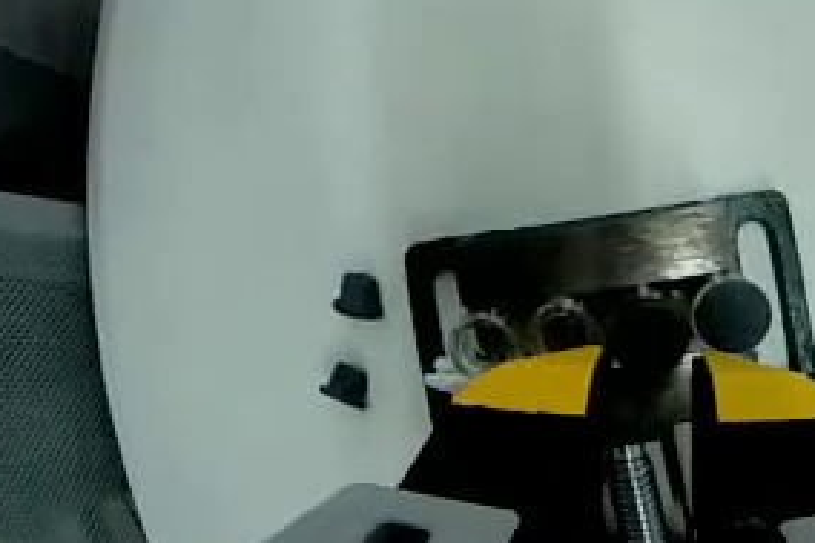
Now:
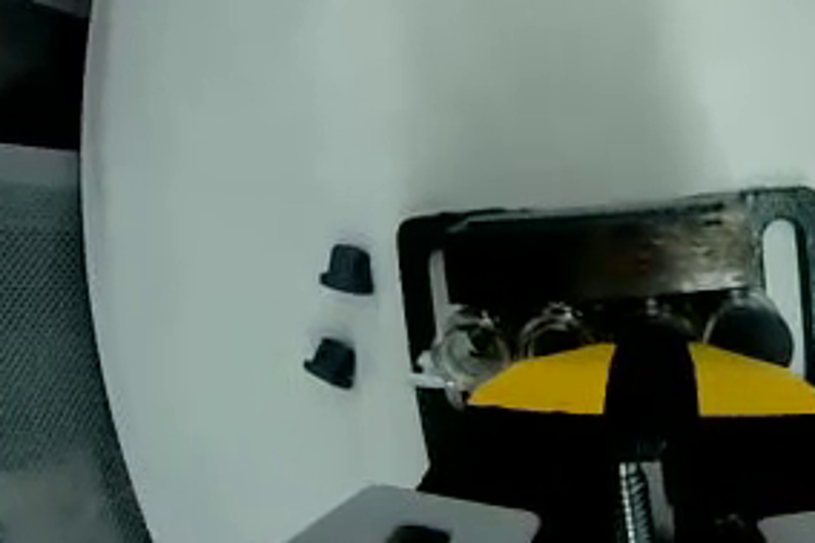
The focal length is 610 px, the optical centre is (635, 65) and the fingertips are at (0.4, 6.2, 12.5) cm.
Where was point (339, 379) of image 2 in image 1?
[354, 401]
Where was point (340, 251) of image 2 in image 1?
[350, 278]
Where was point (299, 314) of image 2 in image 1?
[313, 341]
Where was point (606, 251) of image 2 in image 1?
[596, 249]
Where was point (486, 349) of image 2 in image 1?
[495, 344]
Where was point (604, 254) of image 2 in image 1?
[594, 251]
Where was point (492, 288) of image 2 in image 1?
[496, 292]
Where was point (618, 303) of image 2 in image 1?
[611, 293]
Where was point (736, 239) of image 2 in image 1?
[713, 231]
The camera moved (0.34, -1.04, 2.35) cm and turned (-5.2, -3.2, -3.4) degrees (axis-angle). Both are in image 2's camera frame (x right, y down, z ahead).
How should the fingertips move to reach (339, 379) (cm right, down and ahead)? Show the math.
Match in image 1: (354, 401)
Lens distortion: large, but it has little effect on this depth
Corrected for the turn = (354, 401) rotated by (5.2, 3.2, 3.4) degrees = (389, 310)
Shift in y = 310 - 379 = -69 px
Pixels from centre = 310 - 65 = 245 px
Depth = (focal length * move down - pixels from centre * move ahead) / shift = (610 * (-1.04) - 245 * 2.35) / (-69) = (-634.4 - 575.75) / (-69) = -1210.15 / (-69) = 17.5 cm
Right of the camera: about -10.4 cm
Down from the camera: about 11.0 cm
Offset = (right, down, depth) - fingertips = (-10.4, 11.0, 17.5) - (0.4, 6.2, 12.5) = (-10.8, 4.8, 5.0) cm
Would closing now pinch that exact spot? no
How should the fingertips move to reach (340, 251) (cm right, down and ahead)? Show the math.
Match in image 1: (350, 278)
Lens distortion: large, but it has little effect on this depth
Corrected for the turn = (350, 278) rotated by (5.2, 3.2, 3.4) degrees = (387, 198)
Shift in y = 198 - 251 = -53 px
Pixels from centre = 198 - 65 = 133 px
Depth = (focal length * move down - pixels from centre * move ahead) / shift = (610 * (-1.04) - 133 * 2.35) / (-53) = (-634.4 - 312.55) / (-53) = -946.95 / (-53) = 17.9 cm
Right of the camera: about -9.8 cm
Down from the camera: about 6.2 cm
Offset = (right, down, depth) - fingertips = (-9.8, 6.2, 17.9) - (0.4, 6.2, 12.5) = (-10.2, 0.0, 5.4) cm
Would closing now pinch that exact spot? no
